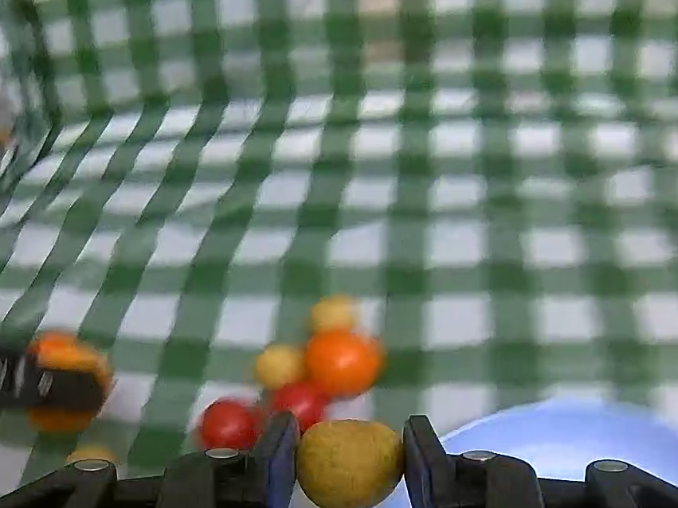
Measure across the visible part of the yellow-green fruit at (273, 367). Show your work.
Real size: about 2.7 cm
Edge pixels: (254, 375), (303, 356)
Apparent size = sqrt((303 - 254)^2 + (375 - 356)^2) = 53 px
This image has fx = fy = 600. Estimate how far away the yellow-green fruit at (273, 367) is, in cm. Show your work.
Distance = focal length * real size / apparent size = 600 * 2.7 / 53 = 30.6 cm
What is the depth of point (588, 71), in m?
0.467
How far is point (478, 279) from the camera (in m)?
0.342
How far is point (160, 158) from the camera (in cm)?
47.4
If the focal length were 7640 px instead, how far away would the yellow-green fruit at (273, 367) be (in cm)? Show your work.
Distance = focal length * real size / apparent size = 7640 * 2.7 / 53 = 389.2 cm
